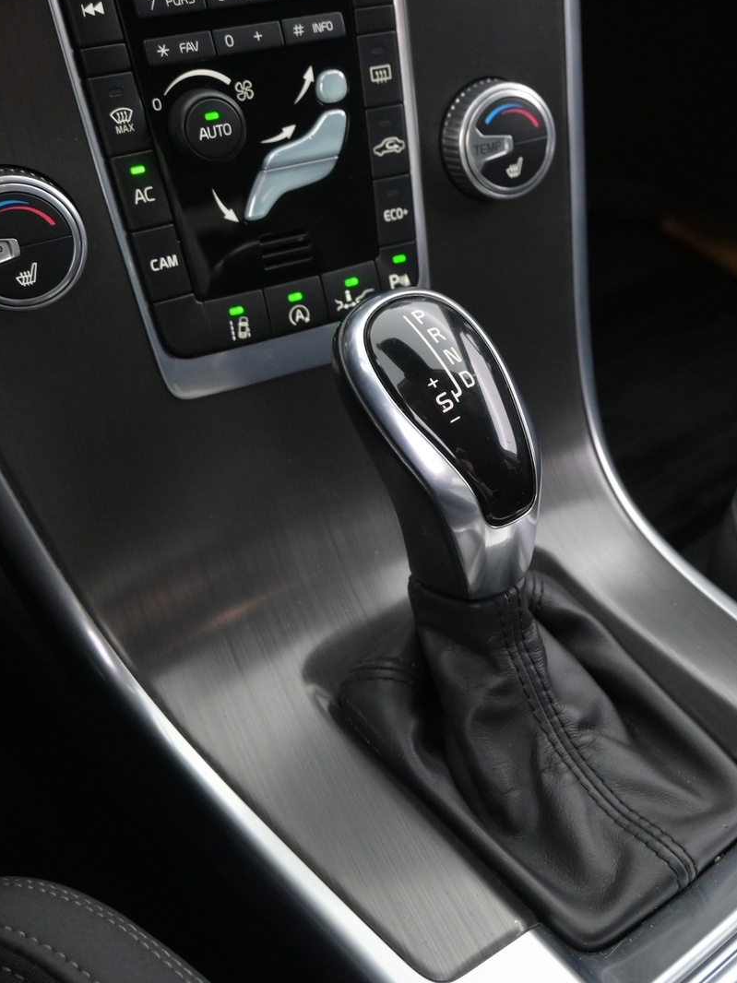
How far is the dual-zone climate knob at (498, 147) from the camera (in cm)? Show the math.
Endpoints: (498, 80), (498, 199)
Actual size ≈ 4.7 cm
Size in pixels = 199 − 80 = 119 px
Focal length ≈ 1160 px
Distance = focal length × actual size / size in pixels = 1160 × 4.7 / 119 = 45.8 cm
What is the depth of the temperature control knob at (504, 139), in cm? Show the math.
Endpoints: (499, 80), (499, 199)
Actual size ≈ 4.7 cm
Size in pixels = 199 − 80 = 119 px
Distance = focal length × actual size / size in pixels = 1160 × 4.7 / 119 = 45.8 cm
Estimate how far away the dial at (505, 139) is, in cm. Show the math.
Endpoints: (496, 80), (497, 199)
Actual size ≈ 4.7 cm
Size in pixels = √((497 − 496)² + (199 − 80)²) = 119 px
Distance = focal length × actual size / size in pixels = 1160 × 4.7 / 119 = 45.8 cm
